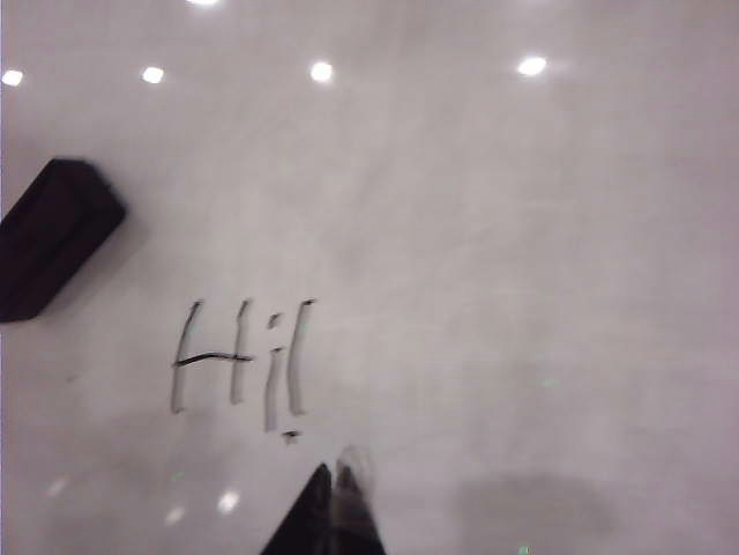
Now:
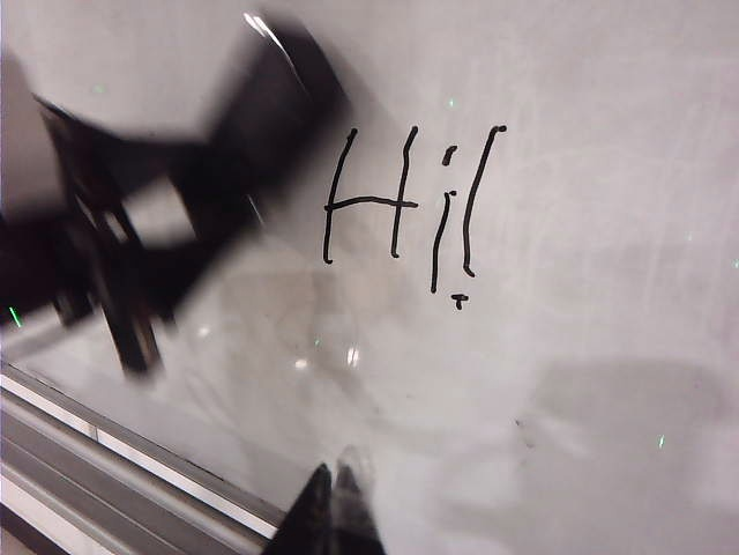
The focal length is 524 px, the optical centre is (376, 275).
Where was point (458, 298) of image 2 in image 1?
[291, 435]
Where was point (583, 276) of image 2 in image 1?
[378, 410]
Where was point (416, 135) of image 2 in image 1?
[246, 307]
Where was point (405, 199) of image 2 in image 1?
[240, 356]
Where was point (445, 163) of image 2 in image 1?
[269, 327]
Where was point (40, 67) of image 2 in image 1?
out of view
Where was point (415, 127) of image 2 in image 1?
[244, 301]
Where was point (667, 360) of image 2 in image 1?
[443, 471]
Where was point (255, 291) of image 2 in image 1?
[107, 444]
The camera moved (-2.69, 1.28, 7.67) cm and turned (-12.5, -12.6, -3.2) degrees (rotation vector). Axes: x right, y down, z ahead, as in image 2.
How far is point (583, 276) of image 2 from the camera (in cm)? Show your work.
In image 1: (378, 410)
Lens distortion: small
With the camera's turn undone = (378, 410) rotated by (12.5, 12.6, 3.2) degrees = (489, 297)
Disparity in x = 489 - 583 = -94 px
Pixels from centre = 489 - 376 = 113 px
Depth = (focal length · move right - pixels from centre · move ahead) / disparity = (524 · (-2.69) - 113 · 7.67) / (-94) = (-1409.56 - 866.71) / (-94) = -2276.27 / (-94) = 24.2 cm
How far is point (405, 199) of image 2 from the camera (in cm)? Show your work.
In image 1: (240, 356)
Lens distortion: small
With the camera's turn undone = (240, 356) rotated by (12.5, 12.6, 3.2) degrees = (358, 236)
Disparity in x = 358 - 405 = -47 px
Pixels from centre = 358 - 376 = -18 px
Depth = (focal length · move right - pixels from centre · move ahead) / disparity = (524 · (-2.69) - (-18) · 7.67) / (-47) = (-1409.56 - (-138.06)) / (-47) = -1271.5 / (-47) = 27.1 cm
